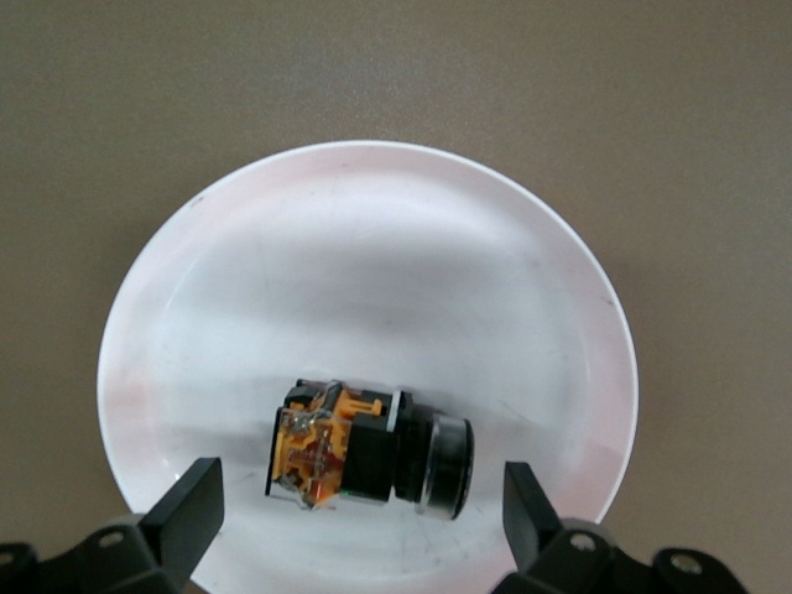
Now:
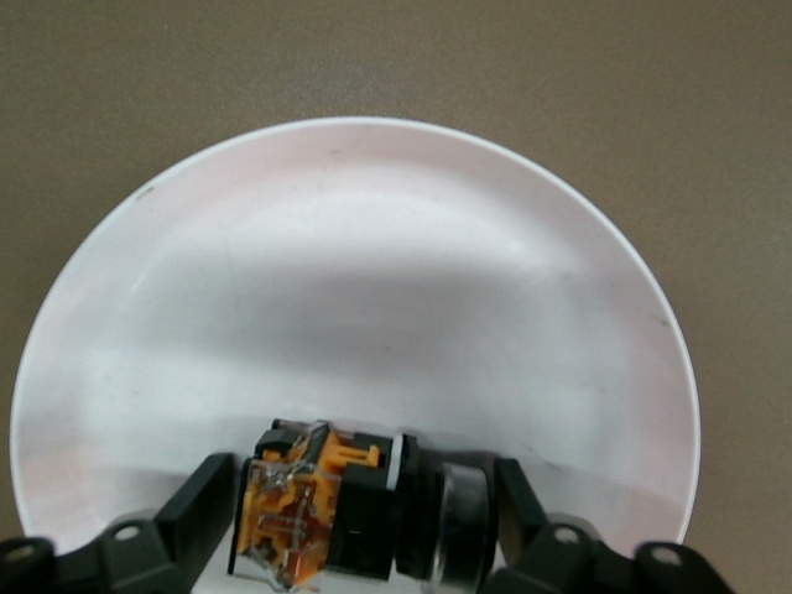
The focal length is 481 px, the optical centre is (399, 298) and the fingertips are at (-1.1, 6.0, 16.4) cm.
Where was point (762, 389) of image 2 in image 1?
[699, 356]
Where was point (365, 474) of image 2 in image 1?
[370, 421]
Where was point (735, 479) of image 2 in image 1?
[674, 434]
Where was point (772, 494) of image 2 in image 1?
[705, 445]
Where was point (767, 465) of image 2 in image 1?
[702, 421]
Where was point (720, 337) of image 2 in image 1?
[664, 313]
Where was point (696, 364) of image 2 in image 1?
[640, 335]
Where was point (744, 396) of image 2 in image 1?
[683, 363]
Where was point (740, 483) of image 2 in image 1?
[678, 437]
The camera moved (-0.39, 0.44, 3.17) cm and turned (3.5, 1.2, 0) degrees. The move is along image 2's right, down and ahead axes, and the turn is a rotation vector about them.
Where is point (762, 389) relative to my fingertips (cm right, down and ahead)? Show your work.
Match in image 1: (699, 356)
Lens distortion: small
Corrected for the turn = (699, 356) rotated by (-3.5, -1.2, 0) degrees = (688, 385)
Shift in x = 688 - 762 = -74 px
Pixels from centre = 688 - 399 = 289 px
Depth = (focal length · move right - pixels from centre · move ahead) / shift = (481 · (-0.39) - 289 · 3.17) / (-74) = (-187.59 - 916.13) / (-74) = -1103.72 / (-74) = 14.9 cm
Right of the camera ≈ 11.4 cm
Down from the camera ≈ 2.8 cm
Offset = (right, down, depth) - fingertips = (11.4, 2.8, 14.9) - (-1.1, 6.0, 16.4) = (12.5, -3.2, -1.5) cm
Between the fingers? no
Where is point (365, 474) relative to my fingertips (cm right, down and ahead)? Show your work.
Match in image 1: (370, 421)
Lens distortion: small, but the shift is too small to rely on once the turn is undone
Depth by eye ≈ 12.2 cm
Right of the camera = (x - centre x) · depth / focal length = (365 - 399) · 12.2 / 481 = -0.9 cm
Down from the camera = (y - centre y) · depth / focal length = (474 - 298) · 12.2 / 481 = 4.5 cm
Offset = (right, down, depth) - fingertips = (-0.9, 4.5, 12.2) - (-1.1, 6.0, 16.4) = (0.2, -1.5, -4.2) cm
Between the fingers? no
